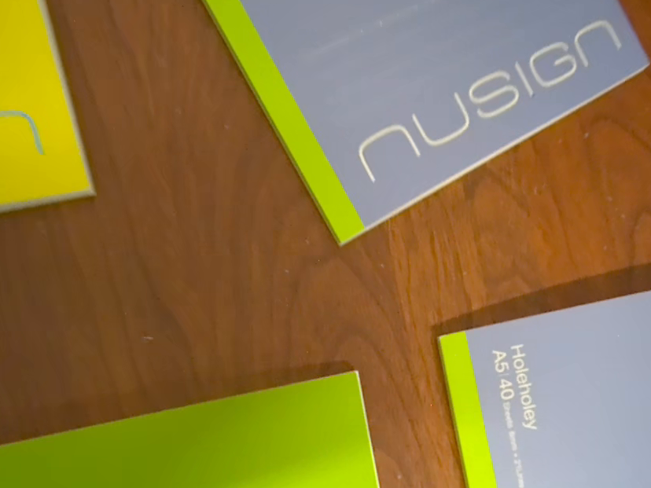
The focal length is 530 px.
Camera-to-point at (535, 365) range? roughly 179 millimeters
Estimate the camera's range to the point at (582, 432). roughly 175 millimeters
Tell me the distance between the camera and the point at (257, 78). roughly 191 millimeters
farther from camera: the point at (571, 151) than the point at (60, 289)? yep
What's the range from the camera to the point at (634, 295)? roughly 190 millimeters
Checking: how far is the point at (433, 102) from my camera right now? roughly 193 millimeters
